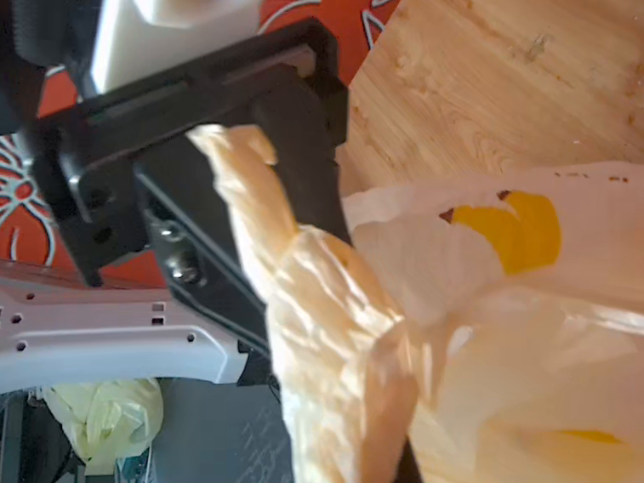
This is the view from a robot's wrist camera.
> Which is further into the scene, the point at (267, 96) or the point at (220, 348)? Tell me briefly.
The point at (220, 348) lies farther out.
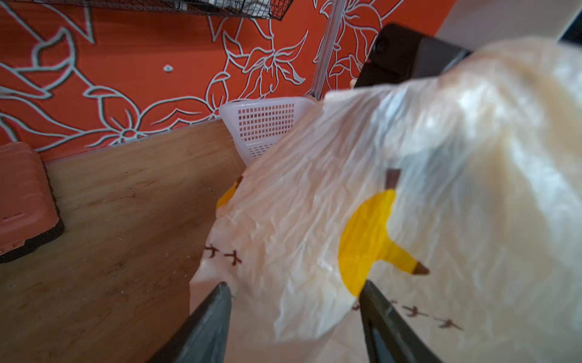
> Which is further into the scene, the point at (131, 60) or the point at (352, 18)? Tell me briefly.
The point at (352, 18) lies farther out.
